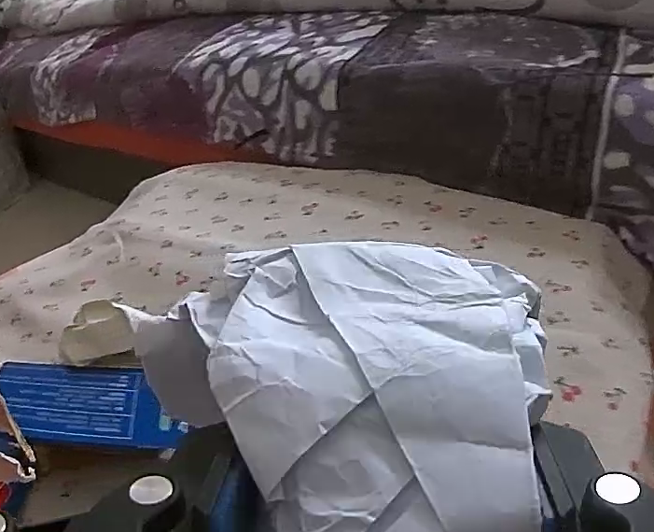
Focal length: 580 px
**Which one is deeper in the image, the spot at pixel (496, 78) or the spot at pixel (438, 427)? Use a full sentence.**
In this photo, of the spot at pixel (438, 427) and the spot at pixel (496, 78), the more distant one is the spot at pixel (496, 78).

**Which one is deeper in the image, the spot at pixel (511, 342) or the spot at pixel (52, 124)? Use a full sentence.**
In this photo, of the spot at pixel (52, 124) and the spot at pixel (511, 342), the more distant one is the spot at pixel (52, 124).

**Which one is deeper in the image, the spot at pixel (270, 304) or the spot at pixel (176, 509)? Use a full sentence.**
In this photo, of the spot at pixel (176, 509) and the spot at pixel (270, 304), the more distant one is the spot at pixel (270, 304).

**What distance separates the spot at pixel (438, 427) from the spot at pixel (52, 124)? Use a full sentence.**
Measured in 3D, the distance from the spot at pixel (438, 427) to the spot at pixel (52, 124) is 121.0 centimetres.

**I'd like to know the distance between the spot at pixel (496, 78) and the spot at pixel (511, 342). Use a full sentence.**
In the real scene, the spot at pixel (496, 78) and the spot at pixel (511, 342) are separated by 42.9 centimetres, point to point.

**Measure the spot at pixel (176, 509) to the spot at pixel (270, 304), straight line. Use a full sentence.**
From the spot at pixel (176, 509) to the spot at pixel (270, 304) it is 4.4 centimetres.

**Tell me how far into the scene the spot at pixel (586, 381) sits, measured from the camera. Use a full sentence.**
In this image, the depth of the spot at pixel (586, 381) is roughly 30.4 centimetres.

